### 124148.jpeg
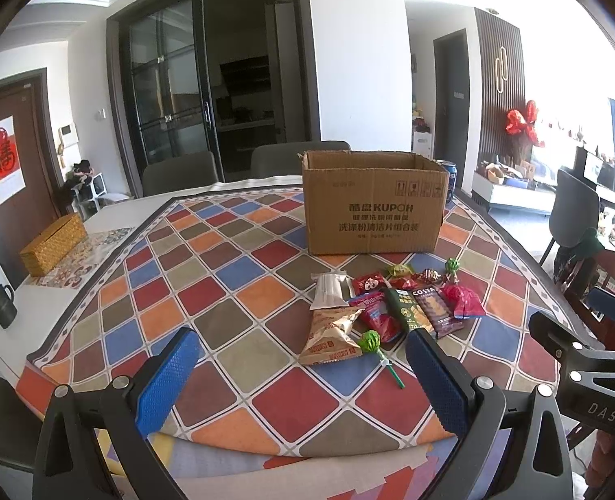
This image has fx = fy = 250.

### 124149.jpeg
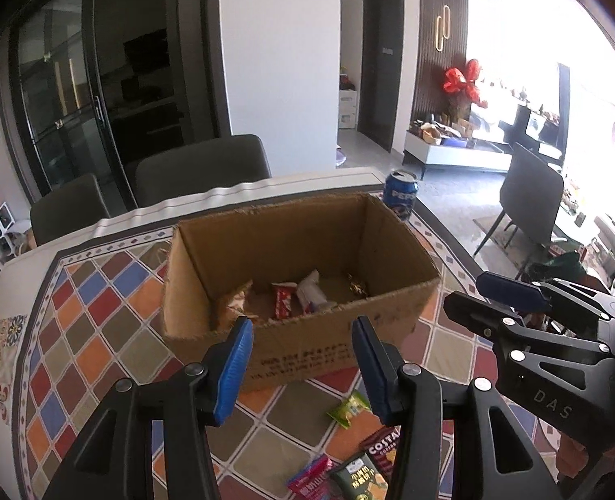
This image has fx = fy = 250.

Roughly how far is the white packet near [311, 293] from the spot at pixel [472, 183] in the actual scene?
2737 mm
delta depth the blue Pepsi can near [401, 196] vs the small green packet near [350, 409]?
182 mm
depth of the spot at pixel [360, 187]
591 mm
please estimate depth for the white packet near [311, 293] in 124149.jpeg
317 mm
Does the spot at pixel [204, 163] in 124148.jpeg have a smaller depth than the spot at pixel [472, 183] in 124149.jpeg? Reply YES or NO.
YES
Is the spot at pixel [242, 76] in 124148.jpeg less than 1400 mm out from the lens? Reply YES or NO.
NO
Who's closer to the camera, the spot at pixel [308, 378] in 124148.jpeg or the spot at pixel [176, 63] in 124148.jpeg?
The spot at pixel [308, 378] in 124148.jpeg
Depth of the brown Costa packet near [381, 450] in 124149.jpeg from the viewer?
193 mm
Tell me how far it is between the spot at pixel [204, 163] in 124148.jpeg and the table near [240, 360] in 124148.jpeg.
888 mm
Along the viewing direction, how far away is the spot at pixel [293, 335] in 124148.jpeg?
287 mm
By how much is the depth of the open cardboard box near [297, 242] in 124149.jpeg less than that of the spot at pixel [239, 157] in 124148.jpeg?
3009 mm
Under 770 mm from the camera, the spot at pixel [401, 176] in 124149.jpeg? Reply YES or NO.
YES
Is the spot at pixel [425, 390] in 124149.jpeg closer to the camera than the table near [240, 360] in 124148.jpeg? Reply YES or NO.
YES
